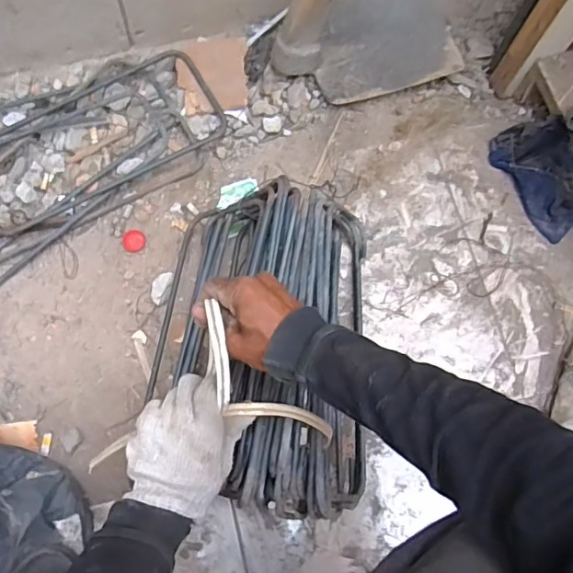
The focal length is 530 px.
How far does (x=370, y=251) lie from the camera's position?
0.750 meters

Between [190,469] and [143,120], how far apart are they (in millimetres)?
538

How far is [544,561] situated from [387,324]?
18.07 inches

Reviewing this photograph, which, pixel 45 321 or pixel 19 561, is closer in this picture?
pixel 19 561

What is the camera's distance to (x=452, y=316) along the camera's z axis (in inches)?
28.77

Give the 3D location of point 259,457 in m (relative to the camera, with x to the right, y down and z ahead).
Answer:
(-0.030, 0.181, 0.545)

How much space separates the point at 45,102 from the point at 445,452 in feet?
2.424

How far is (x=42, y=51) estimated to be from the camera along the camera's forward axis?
30.16 inches

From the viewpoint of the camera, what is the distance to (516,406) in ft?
1.087

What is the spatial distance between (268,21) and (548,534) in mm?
773

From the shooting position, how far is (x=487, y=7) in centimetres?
89.8

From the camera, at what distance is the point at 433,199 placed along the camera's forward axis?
783 mm

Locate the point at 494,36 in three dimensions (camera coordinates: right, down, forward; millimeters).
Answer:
(324, -390, 898)

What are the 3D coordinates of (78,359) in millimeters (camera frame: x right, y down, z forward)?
(-275, 98, 680)

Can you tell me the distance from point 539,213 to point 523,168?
0.067 metres

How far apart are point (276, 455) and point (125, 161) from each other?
463 millimetres

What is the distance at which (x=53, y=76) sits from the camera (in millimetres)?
796

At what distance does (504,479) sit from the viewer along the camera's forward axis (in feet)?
0.996

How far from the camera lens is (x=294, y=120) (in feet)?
2.591
